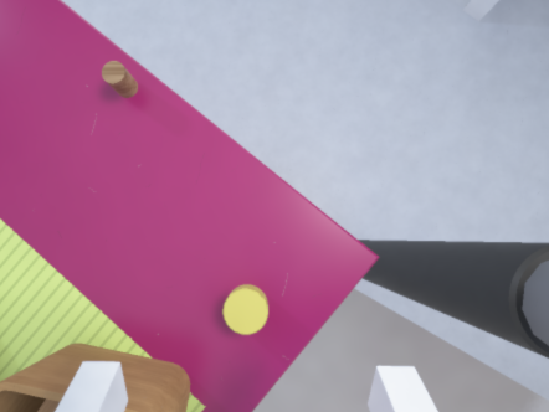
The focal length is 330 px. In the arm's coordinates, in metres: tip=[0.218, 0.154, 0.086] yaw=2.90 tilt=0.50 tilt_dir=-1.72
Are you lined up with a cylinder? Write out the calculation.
Cylinder: at (246, 309)
Spot straight below the gripper: (257, 309)
Gap right in the picture ≈ -0.009 m
Gap up in the picture ≈ 0.000 m
Picture right, in the arm's axes = (cos(yaw), sin(yaw)) = (cos(2.90), sin(2.90)) = (-0.971, 0.239)
Picture up, in the arm's axes = (-sin(yaw), cos(yaw)) = (-0.239, -0.971)
Move = gap right * picture right + gap up * picture up = -0.009 * (-0.971, 0.239) + 0.000 * (-0.239, -0.971) = (0.009, -0.002) m
New position = tip + move = (0.218, 0.154) + (0.009, -0.002) = (0.227, 0.152) m
Length of the move = sqrt(0.009^2 + (-0.002)^2) = 0.009 m
Lined up (within 0.02 m)? 0.009 < 0.02, so yes
